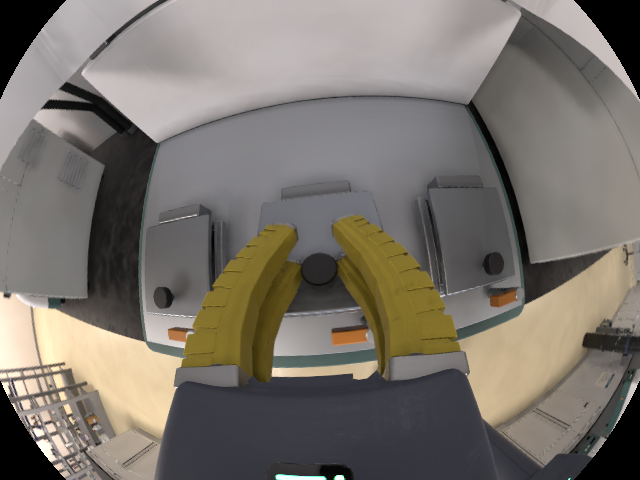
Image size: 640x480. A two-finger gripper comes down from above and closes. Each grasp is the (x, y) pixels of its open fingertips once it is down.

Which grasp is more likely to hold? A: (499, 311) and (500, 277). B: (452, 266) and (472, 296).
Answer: A

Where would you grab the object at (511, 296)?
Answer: [[495, 281], [497, 310]]

